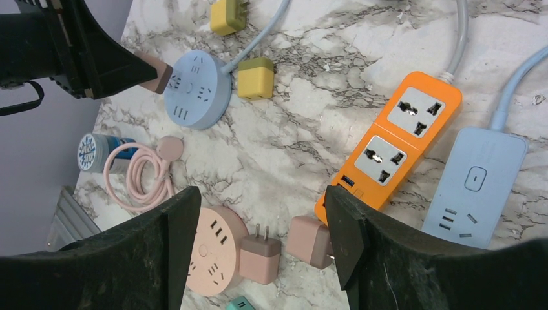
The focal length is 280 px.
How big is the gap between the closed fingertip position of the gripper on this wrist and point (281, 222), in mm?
186

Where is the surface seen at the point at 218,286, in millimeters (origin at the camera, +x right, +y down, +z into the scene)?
(-68, 153, 330)

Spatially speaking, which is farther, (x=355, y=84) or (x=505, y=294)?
(x=355, y=84)

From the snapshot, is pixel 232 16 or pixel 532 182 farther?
pixel 232 16

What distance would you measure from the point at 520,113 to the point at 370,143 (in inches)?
4.58

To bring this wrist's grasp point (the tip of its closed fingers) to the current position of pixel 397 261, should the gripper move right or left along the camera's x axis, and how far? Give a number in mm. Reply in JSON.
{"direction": "right", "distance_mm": 36}

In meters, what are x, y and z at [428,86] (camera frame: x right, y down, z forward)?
(0.125, -0.058, 0.229)

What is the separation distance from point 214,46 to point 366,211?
37.8 cm

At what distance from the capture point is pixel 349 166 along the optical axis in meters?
0.258

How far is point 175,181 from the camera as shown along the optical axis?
430mm

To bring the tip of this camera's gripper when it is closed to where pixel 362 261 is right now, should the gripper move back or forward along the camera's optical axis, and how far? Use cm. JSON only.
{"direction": "back", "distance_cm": 5.8}

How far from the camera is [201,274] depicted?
0.345 m

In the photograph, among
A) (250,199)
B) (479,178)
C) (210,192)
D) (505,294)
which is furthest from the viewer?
(210,192)

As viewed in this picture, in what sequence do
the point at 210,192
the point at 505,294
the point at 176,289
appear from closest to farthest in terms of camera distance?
1. the point at 505,294
2. the point at 176,289
3. the point at 210,192

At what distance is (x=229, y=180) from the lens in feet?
1.223

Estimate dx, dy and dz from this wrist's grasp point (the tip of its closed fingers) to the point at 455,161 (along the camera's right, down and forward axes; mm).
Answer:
(147, -15, 68)

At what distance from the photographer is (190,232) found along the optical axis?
13.1 centimetres

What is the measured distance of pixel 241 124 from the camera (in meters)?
0.370

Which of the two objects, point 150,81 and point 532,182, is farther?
point 150,81

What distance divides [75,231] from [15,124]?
23.6cm

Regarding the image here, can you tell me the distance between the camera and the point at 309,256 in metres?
0.275

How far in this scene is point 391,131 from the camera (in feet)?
0.794

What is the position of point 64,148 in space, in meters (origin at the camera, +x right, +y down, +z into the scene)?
(-0.456, -0.019, 0.598)

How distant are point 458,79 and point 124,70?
0.343 metres

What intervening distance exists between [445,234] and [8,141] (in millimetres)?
711

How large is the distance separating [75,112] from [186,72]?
350 mm

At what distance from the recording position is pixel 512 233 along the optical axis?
21.6 centimetres
